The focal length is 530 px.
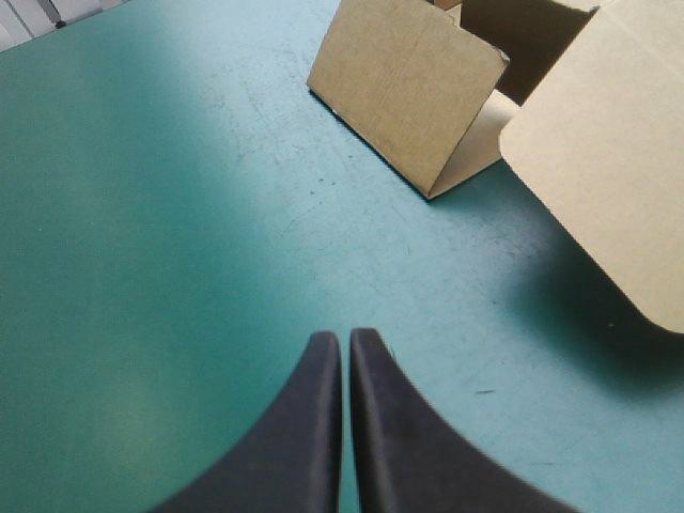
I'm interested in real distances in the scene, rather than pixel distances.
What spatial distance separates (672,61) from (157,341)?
12.06 inches

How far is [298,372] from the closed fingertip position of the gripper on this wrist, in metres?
0.03

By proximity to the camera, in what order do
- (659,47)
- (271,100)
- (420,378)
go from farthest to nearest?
(271,100)
(420,378)
(659,47)

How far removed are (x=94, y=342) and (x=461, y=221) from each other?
248 millimetres

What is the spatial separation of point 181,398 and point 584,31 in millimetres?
281

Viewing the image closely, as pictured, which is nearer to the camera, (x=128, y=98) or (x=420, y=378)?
(x=420, y=378)

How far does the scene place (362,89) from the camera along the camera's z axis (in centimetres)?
40.3

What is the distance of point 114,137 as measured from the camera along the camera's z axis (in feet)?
1.59

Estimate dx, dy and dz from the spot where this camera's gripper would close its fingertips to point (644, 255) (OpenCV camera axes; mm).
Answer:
(127, -21, 105)

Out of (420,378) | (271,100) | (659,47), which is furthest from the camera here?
(271,100)

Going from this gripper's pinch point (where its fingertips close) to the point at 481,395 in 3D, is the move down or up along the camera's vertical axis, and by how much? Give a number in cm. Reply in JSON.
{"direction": "down", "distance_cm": 5.2}

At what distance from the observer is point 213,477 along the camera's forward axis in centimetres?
6.6

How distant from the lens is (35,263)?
0.40 meters

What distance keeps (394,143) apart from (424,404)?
12.16 inches

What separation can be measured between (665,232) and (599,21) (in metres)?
0.10

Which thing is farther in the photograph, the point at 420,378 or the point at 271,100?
the point at 271,100

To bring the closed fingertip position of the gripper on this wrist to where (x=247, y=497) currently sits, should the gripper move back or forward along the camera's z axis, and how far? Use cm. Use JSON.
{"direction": "back", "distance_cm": 5.9}

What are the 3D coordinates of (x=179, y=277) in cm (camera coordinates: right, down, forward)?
(-10.9, 3.2, 36.2)

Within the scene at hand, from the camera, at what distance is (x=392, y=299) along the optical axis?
314 millimetres

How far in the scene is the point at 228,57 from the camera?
0.53 metres

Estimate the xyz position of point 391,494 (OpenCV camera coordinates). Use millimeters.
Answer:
(6, 30, 61)

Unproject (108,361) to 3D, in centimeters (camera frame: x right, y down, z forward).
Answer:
(-14.2, 8.2, 33.1)

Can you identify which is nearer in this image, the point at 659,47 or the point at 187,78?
the point at 659,47

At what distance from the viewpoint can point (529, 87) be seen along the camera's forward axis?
0.35 m

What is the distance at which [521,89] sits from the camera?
364mm

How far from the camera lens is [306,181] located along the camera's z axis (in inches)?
15.56

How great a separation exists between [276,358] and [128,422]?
9.0 centimetres
